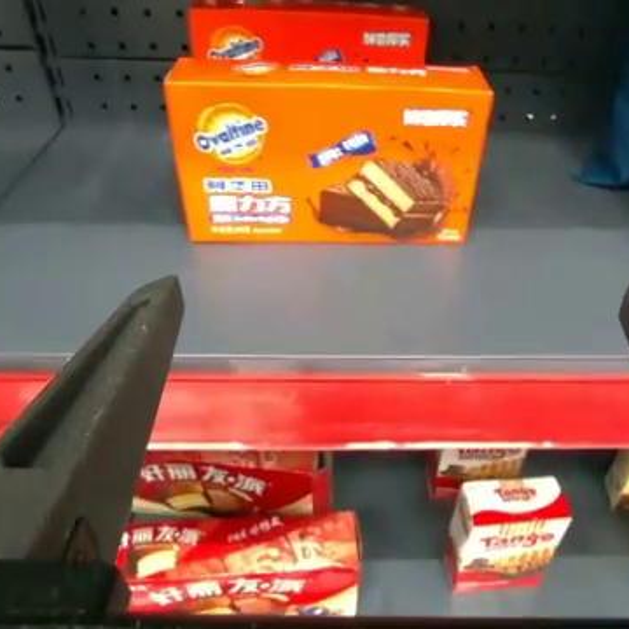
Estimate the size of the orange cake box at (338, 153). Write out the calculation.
Actual size ≈ 16.8 cm
Opposite edges: (173, 149), (479, 157)
Size in pixels = sqrt((479 - 173)^2 + (157 - 149)^2) = 306 px
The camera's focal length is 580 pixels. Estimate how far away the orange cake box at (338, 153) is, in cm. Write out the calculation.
Distance from the camera = focal length * actual size / size in pixels = 580 * 16.8 / 306 = 31.8 cm
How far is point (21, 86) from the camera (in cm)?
46.0
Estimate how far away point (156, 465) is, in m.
0.569
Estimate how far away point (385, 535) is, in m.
0.597
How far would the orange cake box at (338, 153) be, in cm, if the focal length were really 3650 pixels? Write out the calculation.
Distance from the camera = focal length * actual size / size in pixels = 3650 * 16.8 / 306 = 200.4 cm
